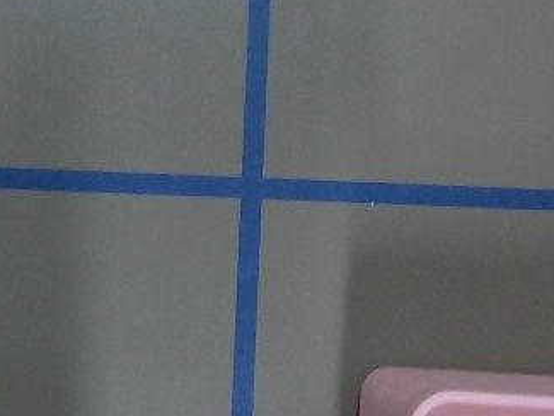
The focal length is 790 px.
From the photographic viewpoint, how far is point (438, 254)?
382 millimetres

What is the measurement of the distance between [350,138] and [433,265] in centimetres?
7.1

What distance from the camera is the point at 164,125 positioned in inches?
14.42

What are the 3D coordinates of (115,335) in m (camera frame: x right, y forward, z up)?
(-0.075, 0.360, -0.059)

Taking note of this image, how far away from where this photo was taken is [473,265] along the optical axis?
0.384m

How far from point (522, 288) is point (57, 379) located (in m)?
0.222

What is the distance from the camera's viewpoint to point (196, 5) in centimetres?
37.0

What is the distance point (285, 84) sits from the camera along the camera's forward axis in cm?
37.5

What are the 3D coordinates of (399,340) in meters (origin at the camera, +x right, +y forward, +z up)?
(0.057, 0.378, -0.062)

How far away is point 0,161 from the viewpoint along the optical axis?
0.355 m

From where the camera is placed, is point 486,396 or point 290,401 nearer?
point 486,396

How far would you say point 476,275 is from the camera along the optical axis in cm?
38.4

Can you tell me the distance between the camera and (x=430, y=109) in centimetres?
38.4

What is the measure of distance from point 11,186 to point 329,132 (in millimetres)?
152

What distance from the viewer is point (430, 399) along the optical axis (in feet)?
0.893

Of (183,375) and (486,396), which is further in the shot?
(183,375)

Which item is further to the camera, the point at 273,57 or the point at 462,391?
the point at 273,57

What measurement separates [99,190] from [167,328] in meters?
0.072

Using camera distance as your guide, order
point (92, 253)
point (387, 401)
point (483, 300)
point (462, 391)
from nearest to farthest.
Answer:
point (462, 391) < point (387, 401) < point (92, 253) < point (483, 300)

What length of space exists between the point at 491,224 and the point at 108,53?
197mm

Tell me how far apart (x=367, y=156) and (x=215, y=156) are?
0.071 m

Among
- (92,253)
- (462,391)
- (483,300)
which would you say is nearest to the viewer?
(462,391)

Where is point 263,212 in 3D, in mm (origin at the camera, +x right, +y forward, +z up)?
(-7, 371, -2)
